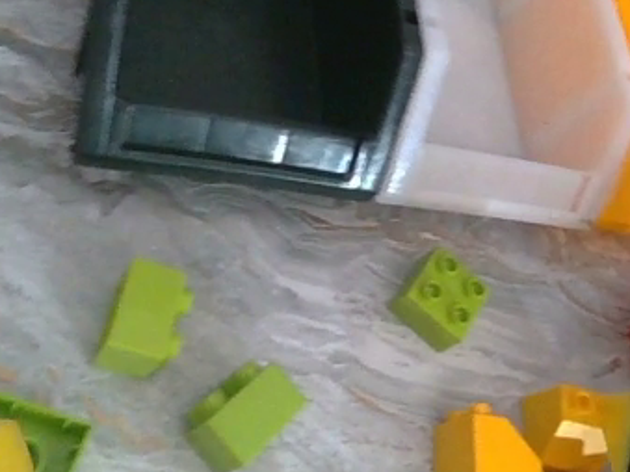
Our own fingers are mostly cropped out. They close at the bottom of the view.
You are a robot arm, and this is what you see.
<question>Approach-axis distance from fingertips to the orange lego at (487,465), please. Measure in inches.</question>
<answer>5.3 inches</answer>
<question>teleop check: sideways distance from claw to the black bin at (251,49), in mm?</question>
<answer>66 millimeters left</answer>
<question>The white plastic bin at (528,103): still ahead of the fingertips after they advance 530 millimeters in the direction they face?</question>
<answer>no</answer>
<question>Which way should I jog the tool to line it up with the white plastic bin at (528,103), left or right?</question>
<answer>right</answer>
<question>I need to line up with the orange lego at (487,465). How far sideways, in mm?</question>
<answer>37 millimeters right</answer>
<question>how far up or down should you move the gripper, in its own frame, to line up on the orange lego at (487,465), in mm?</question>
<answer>142 millimeters down</answer>
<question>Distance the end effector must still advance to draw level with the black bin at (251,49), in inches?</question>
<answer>10.6 inches</answer>
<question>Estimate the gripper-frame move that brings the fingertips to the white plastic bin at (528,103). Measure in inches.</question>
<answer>3.0 inches right / 2.3 inches down / 12.5 inches forward</answer>
